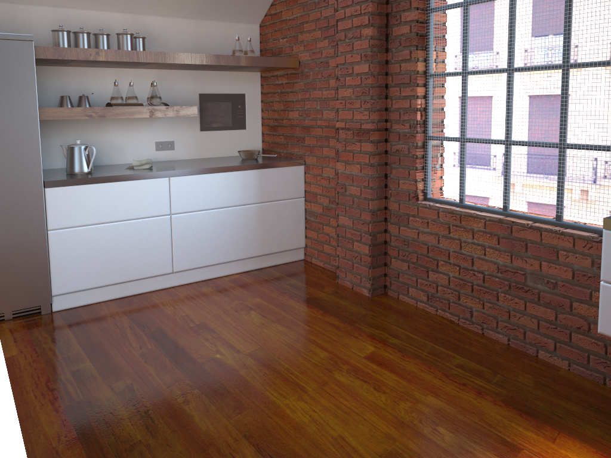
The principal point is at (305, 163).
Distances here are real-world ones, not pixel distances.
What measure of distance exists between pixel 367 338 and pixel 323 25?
2.34m

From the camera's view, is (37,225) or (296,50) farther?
(296,50)

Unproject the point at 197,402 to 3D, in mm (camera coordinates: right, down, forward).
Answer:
(-488, 1078, 2364)

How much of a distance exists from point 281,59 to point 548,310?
2671mm

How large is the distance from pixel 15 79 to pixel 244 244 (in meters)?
1.98

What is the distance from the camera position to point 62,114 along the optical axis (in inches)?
133

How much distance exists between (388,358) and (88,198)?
2153 mm

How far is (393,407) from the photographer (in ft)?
7.56

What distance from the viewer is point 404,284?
3.54 metres

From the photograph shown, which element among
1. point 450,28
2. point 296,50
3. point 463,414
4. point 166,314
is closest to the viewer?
point 463,414

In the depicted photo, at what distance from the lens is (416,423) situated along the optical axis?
86.1 inches

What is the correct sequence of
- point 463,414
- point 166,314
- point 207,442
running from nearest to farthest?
point 207,442 → point 463,414 → point 166,314

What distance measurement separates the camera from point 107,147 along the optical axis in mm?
4197

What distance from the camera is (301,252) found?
450 centimetres

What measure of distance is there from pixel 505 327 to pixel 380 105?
1554 mm

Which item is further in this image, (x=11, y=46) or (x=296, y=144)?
(x=296, y=144)

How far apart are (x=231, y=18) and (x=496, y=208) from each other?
9.25 feet

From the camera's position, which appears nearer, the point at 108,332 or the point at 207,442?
the point at 207,442

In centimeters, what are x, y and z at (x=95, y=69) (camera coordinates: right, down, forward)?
(-164, -73, 410)

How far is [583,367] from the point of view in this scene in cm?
255

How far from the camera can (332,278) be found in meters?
4.03

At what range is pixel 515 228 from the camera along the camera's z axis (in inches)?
110

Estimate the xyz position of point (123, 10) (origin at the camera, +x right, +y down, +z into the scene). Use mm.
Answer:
(-1438, -1208, 4154)
